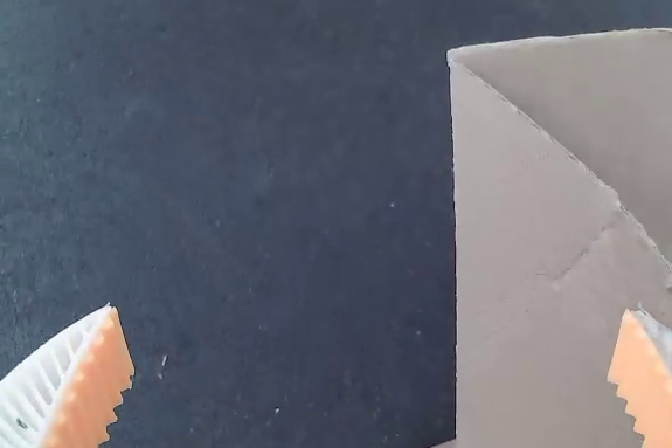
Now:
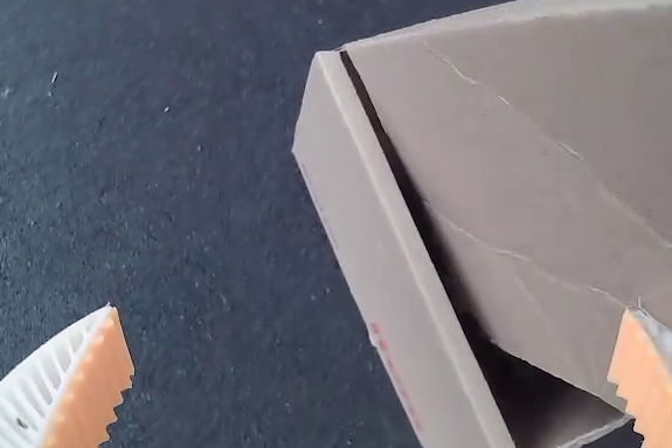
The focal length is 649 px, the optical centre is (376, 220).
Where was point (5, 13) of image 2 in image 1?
[102, 271]
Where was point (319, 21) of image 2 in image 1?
[416, 332]
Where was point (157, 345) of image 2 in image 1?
out of view
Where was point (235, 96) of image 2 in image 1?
[339, 404]
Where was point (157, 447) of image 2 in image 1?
out of view
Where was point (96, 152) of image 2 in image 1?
[209, 441]
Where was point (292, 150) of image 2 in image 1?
out of view
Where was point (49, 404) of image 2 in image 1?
on the gripper
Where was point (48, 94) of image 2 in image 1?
[158, 375]
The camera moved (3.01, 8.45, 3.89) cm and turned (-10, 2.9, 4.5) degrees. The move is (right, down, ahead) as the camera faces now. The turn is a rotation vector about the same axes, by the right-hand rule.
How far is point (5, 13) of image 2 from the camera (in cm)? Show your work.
In image 1: (102, 271)
Lens distortion: too large to triangulate
Estimated depth: about 24.1 cm
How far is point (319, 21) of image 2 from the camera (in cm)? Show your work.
In image 1: (416, 332)
Lens distortion: too large to triangulate
Estimated depth: about 26.7 cm
